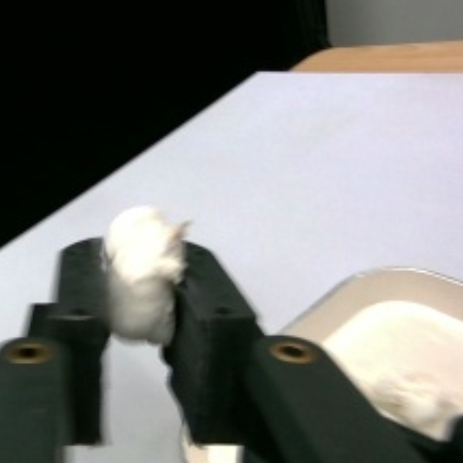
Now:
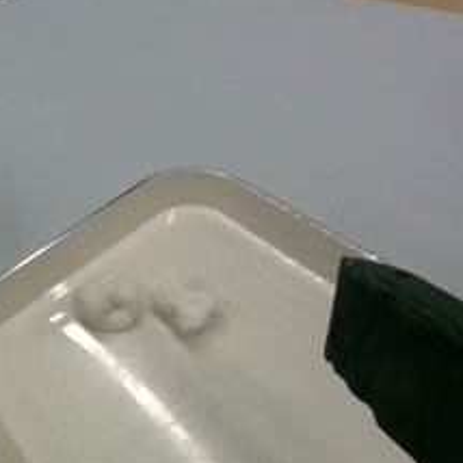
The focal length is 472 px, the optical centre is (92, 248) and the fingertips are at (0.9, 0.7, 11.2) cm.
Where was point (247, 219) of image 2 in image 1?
[457, 310]
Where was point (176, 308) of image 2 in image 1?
[402, 399]
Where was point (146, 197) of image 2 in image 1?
[346, 299]
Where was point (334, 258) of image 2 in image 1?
out of view
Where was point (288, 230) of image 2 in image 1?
out of view
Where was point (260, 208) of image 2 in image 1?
out of view
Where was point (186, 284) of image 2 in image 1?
[406, 376]
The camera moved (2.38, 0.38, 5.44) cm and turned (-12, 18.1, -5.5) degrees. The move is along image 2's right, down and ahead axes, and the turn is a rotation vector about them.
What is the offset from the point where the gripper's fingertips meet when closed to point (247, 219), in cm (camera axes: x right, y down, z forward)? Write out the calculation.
Match in image 1: (457, 310)
Lens distortion: small, but the shift is too small to rely on once the turn is undone
Estimated depth ≈ 20.6 cm
Right of the camera = (x - centre x) * depth / focal length = (247 - 92) * 20.6 / 472 = 6.8 cm
Down from the camera = (y - centre y) * depth / focal length = (219 - 248) * 20.6 / 472 = -1.3 cm
From the fingertips = (right, down, depth) - fingertips = (6.8, -1.3, 20.6) - (0.9, 0.7, 11.2) = (5.9, -2.0, 9.4) cm
Would the fingertips close on that exact spot? no
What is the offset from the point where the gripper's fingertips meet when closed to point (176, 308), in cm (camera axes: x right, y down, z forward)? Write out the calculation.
Match in image 1: (402, 399)
Lens distortion: small, but the shift is too small to rely on once the turn is undone
Estimated depth ≈ 17.4 cm
Right of the camera = (x - centre x) * depth / focal length = (176 - 92) * 17.4 / 472 = 3.1 cm
Down from the camera = (y - centre y) * depth / focal length = (308 - 248) * 17.4 / 472 = 2.2 cm
From the fingertips = (right, down, depth) - fingertips = (3.1, 2.2, 17.4) - (0.9, 0.7, 11.2) = (2.2, 1.5, 6.2) cm
Would the fingertips close on that exact spot? no
